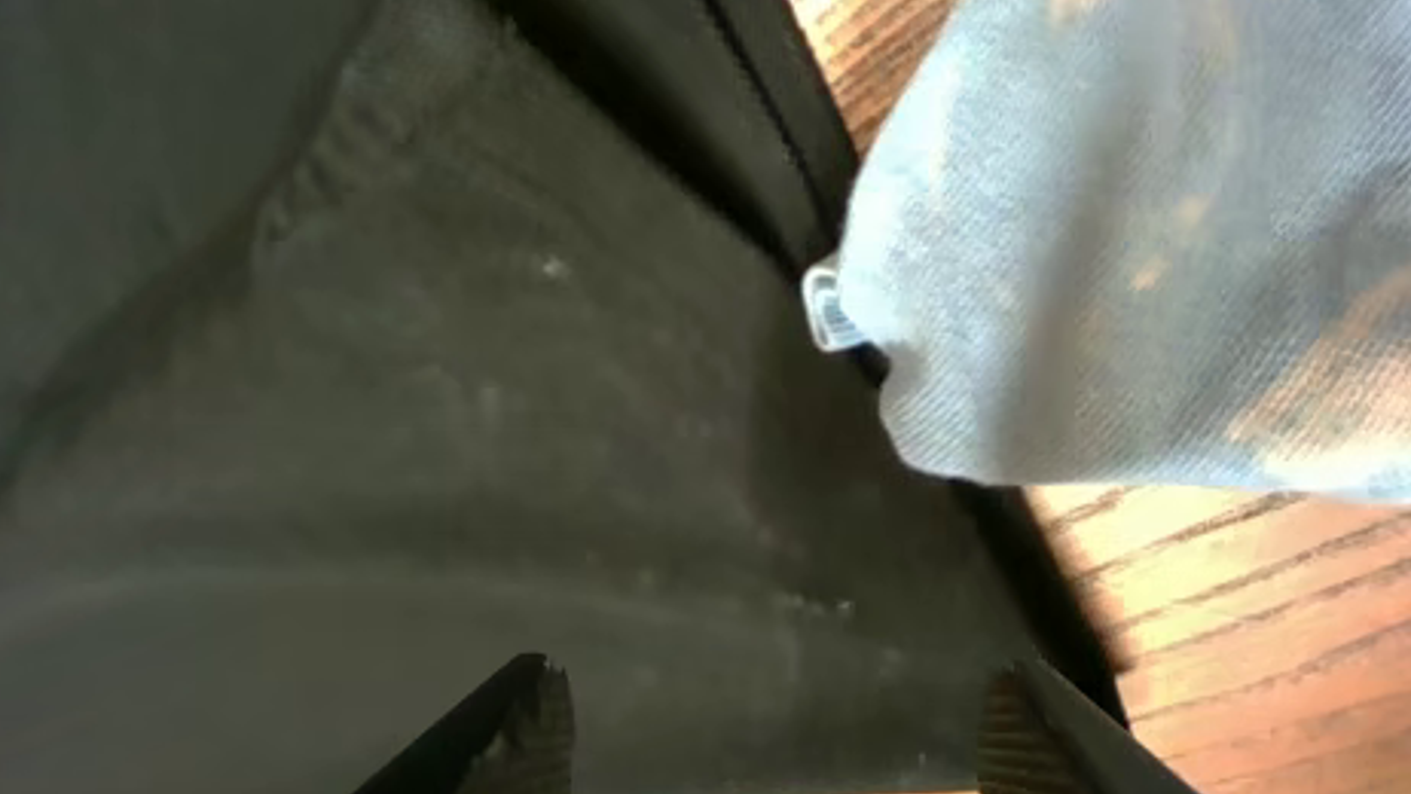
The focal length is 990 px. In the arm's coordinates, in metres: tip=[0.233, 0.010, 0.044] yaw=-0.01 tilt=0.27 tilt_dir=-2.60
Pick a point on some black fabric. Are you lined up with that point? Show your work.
Black fabric: at (331, 401)
Spot straight below the gripper: (862, 399)
Offset right in the image ≈ -0.086 m
Offset up in the image ≈ -0.014 m
Image right, in the arm's axes = (cos(yaw), sin(yaw)) = (cos(-0.01), sin(-0.01)) = (1.000, -0.010)
Image up, in the arm's axes = (-sin(yaw), cos(yaw)) = (0.010, 1.000)
Move = offset right × image right + offset up × image up = -0.086 × (1.000, -0.010) + (-0.014) × (0.010, 1.000) = (-0.086, -0.013) m
New position = tip + move = (0.233, 0.010) + (-0.086, -0.013) = (0.147, -0.003) m
Distance to move = √((-0.086)² + (-0.013)²) = 0.087 m
Lined up (within 0.02 m)? 0.087 ≥ 0.02, so no
